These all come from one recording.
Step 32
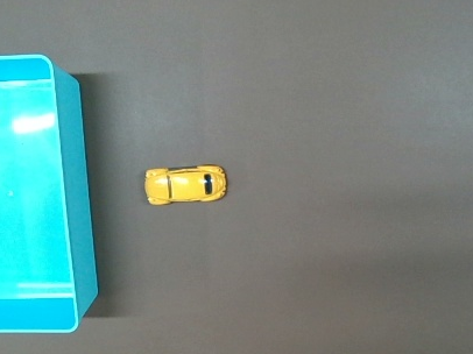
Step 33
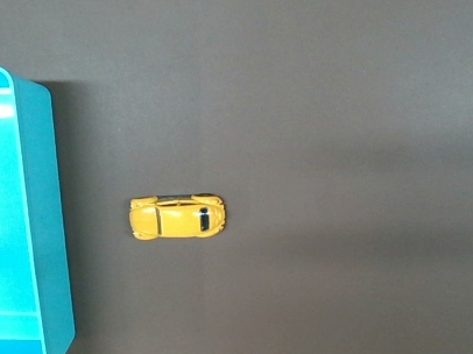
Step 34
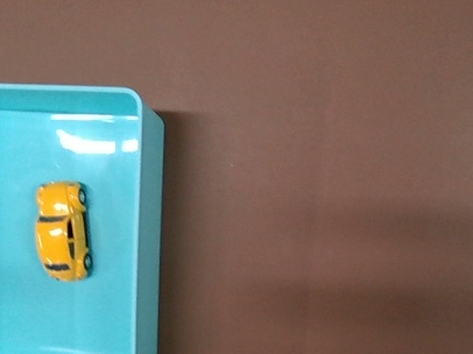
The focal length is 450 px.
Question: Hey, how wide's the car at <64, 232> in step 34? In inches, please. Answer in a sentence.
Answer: The physical width of the car at <64, 232> in step 34 comes out to 1.9 in.

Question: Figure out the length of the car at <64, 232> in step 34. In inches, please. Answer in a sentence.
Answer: At its longest, the car at <64, 232> in step 34 measures roughly 4.0 in.

